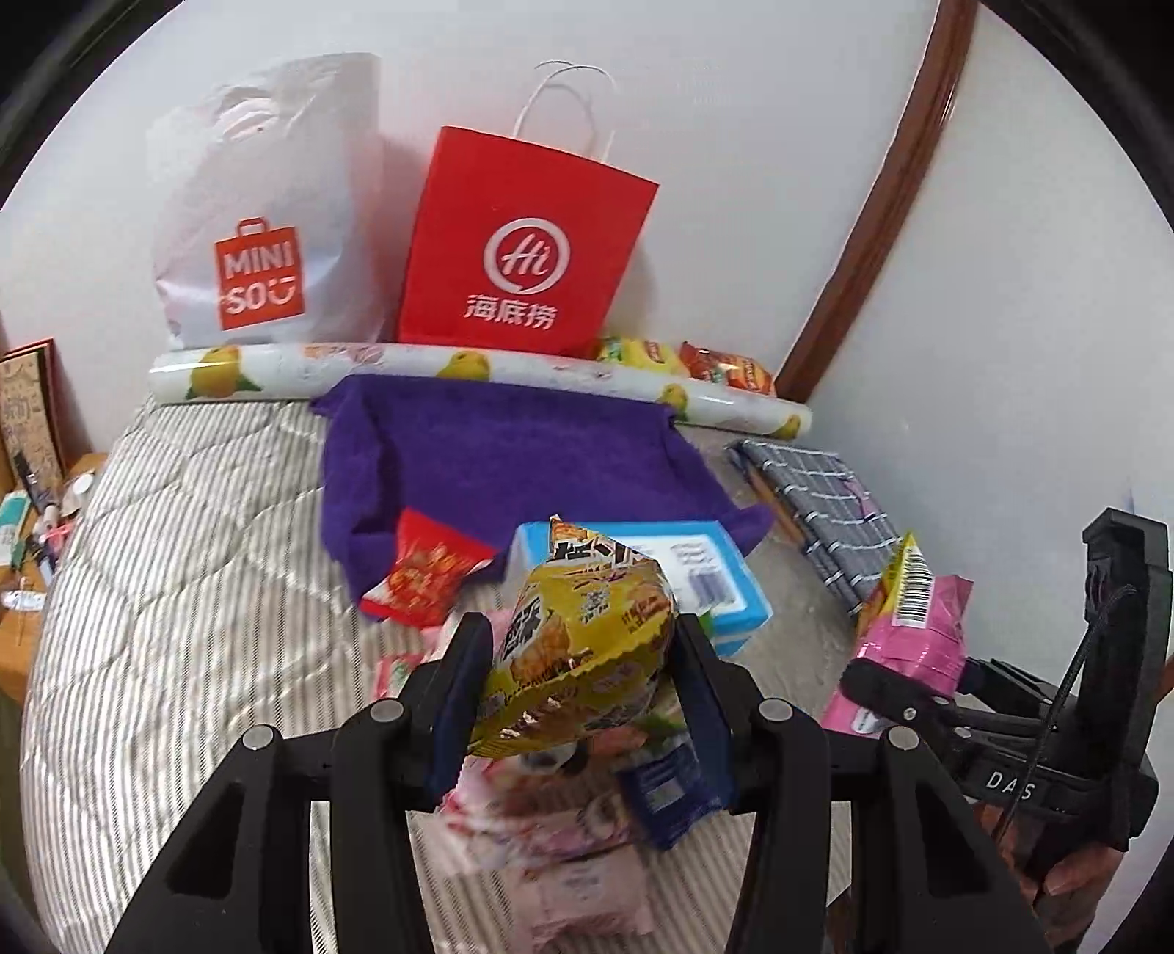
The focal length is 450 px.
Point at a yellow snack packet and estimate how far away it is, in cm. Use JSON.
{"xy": [580, 660], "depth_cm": 9.3}
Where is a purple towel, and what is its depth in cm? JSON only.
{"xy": [486, 459], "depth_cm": 38.5}
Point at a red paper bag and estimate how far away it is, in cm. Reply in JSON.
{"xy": [523, 236], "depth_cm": 37.7}
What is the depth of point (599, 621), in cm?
10.0
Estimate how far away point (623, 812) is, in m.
0.195
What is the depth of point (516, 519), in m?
0.343
